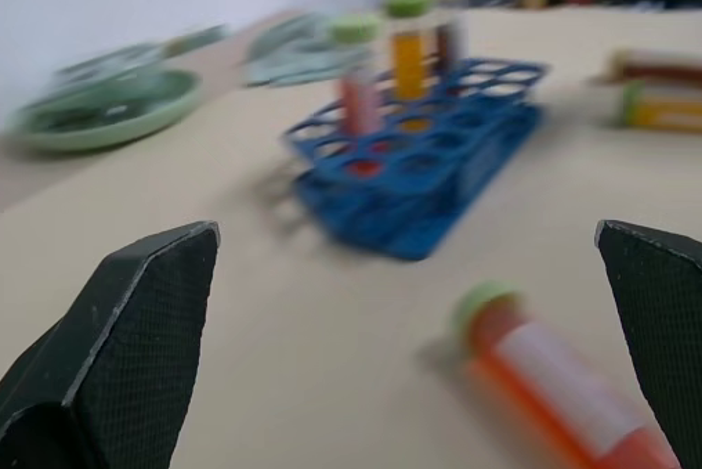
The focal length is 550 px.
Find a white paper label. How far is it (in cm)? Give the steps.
Pixel: (576, 394)
Opposite edges: (514, 330), (620, 440)
Span in the image = √((620 - 514)² + (440 - 330)²) = 153 px
Actual span ≈ 5.4 cm
Depth = focal length · actual span / span in the image = 550 · 5.4 / 153 = 19.4 cm
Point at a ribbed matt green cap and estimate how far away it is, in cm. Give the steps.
Pixel: (478, 298)
Opposite edges: (453, 331), (502, 282)
Span in the image = √((502 - 453)² + (331 - 282)²) = 69 px
Actual span ≈ 3.0 cm
Depth = focal length · actual span / span in the image = 550 · 3.0 / 69 = 23.9 cm
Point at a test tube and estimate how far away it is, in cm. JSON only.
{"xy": [408, 7], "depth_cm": 38.1}
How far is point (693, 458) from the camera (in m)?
0.074
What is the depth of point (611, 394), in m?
0.188
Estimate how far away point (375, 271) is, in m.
0.307
